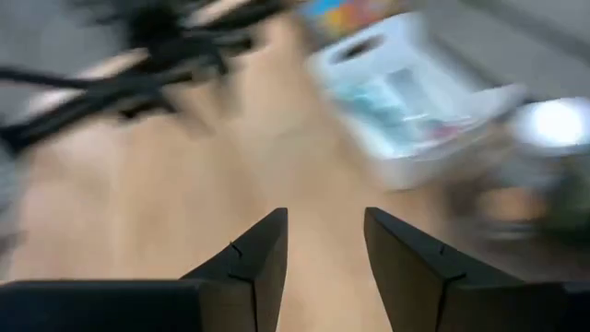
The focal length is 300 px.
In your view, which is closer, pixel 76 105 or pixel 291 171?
pixel 291 171

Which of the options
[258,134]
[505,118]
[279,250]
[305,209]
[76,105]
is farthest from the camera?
[76,105]

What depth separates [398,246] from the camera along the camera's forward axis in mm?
77

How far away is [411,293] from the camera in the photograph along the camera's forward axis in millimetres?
72

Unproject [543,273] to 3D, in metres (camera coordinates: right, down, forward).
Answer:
(0.217, 0.093, 0.260)

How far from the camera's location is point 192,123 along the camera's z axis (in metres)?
0.508

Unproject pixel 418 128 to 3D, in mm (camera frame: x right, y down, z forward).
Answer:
(151, -49, 369)

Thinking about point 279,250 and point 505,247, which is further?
point 505,247

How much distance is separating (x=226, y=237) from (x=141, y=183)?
0.191 metres

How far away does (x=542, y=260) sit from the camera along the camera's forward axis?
10.43 inches

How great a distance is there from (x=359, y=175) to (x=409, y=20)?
20.7 cm

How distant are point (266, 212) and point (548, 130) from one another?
28.4 cm

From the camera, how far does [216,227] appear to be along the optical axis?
382mm

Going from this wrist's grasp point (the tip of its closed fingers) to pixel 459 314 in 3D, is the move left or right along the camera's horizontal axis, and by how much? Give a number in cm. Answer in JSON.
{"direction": "right", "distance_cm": 1.9}

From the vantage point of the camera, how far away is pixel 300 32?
0.553 m

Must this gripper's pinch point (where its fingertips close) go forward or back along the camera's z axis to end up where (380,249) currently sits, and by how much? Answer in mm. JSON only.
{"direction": "back", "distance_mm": 19}

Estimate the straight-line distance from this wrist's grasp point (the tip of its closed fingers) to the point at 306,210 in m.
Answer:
0.252

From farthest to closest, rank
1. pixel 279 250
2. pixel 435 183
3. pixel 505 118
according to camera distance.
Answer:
pixel 435 183, pixel 505 118, pixel 279 250

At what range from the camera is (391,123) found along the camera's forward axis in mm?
386

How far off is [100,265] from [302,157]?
1.021ft

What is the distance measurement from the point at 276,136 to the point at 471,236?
0.274m

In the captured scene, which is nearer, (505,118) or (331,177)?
(505,118)

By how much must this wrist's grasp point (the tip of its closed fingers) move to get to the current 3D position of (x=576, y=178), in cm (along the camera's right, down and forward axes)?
(19.4, -1.1, 10.7)

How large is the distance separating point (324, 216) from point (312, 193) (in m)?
0.035

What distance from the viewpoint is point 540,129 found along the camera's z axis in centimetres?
21.6

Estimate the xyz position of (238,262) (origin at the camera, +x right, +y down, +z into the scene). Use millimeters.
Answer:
(-13, 20, 65)

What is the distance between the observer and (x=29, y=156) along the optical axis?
1.946ft
